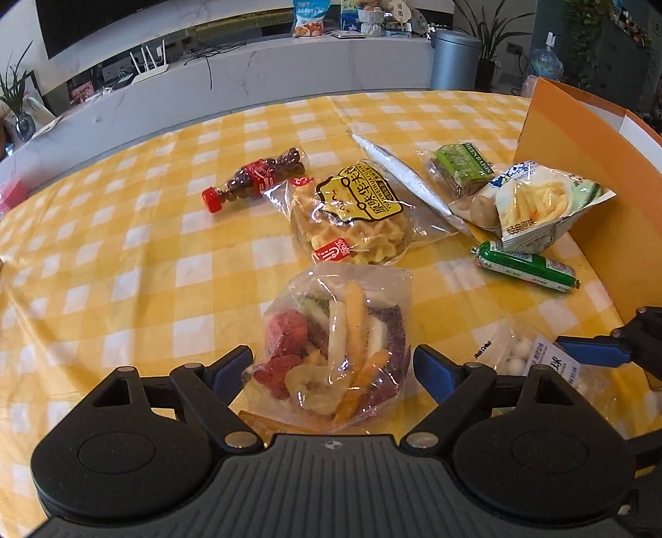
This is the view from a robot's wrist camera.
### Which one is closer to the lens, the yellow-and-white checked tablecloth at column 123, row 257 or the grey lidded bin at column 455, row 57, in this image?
In the comparison between the yellow-and-white checked tablecloth at column 123, row 257 and the grey lidded bin at column 455, row 57, the closer to the camera is the yellow-and-white checked tablecloth.

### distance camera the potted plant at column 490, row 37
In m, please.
The camera sees the potted plant at column 490, row 37 at a depth of 1.294m.

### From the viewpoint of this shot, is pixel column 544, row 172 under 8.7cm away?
no

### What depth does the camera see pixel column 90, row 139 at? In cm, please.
From the lens, pixel column 90, row 139 is about 113.3cm away.

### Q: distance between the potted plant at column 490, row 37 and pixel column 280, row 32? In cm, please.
Measured in 3D, the distance from the potted plant at column 490, row 37 to pixel column 280, row 32 is 125.1cm.

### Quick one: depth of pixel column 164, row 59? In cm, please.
Pixel column 164, row 59 appears at a camera distance of 112.0cm.

